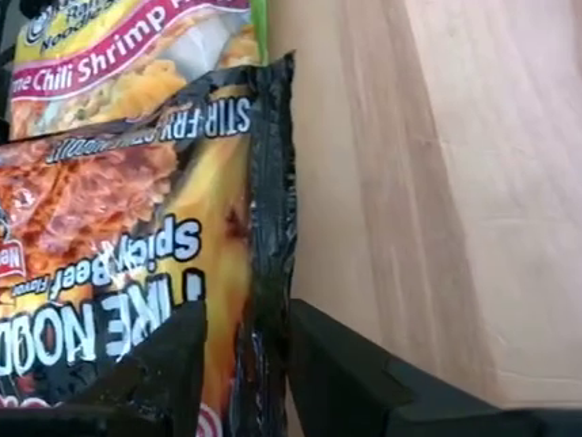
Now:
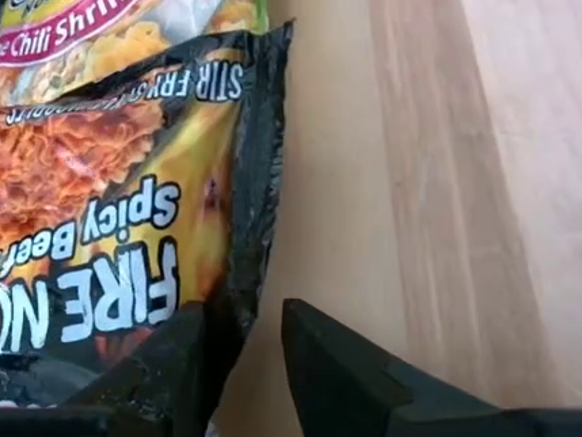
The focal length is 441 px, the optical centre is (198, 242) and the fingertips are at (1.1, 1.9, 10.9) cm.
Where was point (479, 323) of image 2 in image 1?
[432, 297]
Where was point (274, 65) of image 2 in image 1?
[279, 97]
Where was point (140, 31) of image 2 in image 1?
[158, 69]
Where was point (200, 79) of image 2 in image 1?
[208, 118]
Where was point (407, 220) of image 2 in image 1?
[375, 215]
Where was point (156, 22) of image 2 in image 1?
[171, 60]
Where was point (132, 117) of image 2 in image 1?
[150, 160]
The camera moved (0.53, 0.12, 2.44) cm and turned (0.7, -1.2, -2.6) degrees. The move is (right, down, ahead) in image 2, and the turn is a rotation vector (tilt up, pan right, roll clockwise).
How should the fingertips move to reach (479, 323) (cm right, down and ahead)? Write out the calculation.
In image 1: (432, 297)
Lens distortion: small
With the camera's turn undone = (432, 297) rotated by (-0.7, 1.2, 2.6) degrees = (441, 314)
Parallax in x = 441 − 479 = -38 px
Pixels from centre = 441 − 198 = 243 px
Depth = (focal length × move right − pixels from centre × move ahead) / parallax = (441 × 0.53 − 243 × 2.44) / (-38) = (233.73 − 592.92) / (-38) = -359.19 / (-38) = 9.5 cm
Right of the camera = (x − centre x) × depth / focal length = (479 − 198) × 9.5 / 441 = 6.1 cm
Down from the camera = (y − centre y) × depth / focal length = (323 − 242) × 9.5 / 441 = 1.7 cm
Offset = (right, down, depth) − fingertips = (6.1, 1.7, 9.5) − (1.1, 1.9, 10.9) = (5.0, -0.2, -1.4) cm
Between the fingers? no
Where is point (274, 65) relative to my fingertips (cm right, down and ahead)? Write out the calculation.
In image 1: (279, 97)
Lens distortion: small
With the camera's turn undone = (279, 97) rotated by (-0.7, 1.2, 2.6) degrees = (295, 106)
Parallax in y = 106 − 65 = 41 px
Pixels from centre = 106 − 242 = -136 px
Depth = (focal length × move down − pixels from centre × move ahead) / parallax = (441 × 0.12 − (-136) × 2.44) / 41 = (52.92 − (-331.84)) / 41 = 384.76 / 41 = 9.4 cm
Right of the camera = (x − centre x) × depth / focal length = (274 − 198) × 9.4 / 441 = 1.6 cm
Down from the camera = (y − centre y) × depth / focal length = (65 − 242) × 9.4 / 441 = -3.8 cm
Offset = (right, down, depth) − fingertips = (1.6, -3.8, 9.4) − (1.1, 1.9, 10.9) = (0.5, -5.7, -1.5) cm
Between the fingers? no
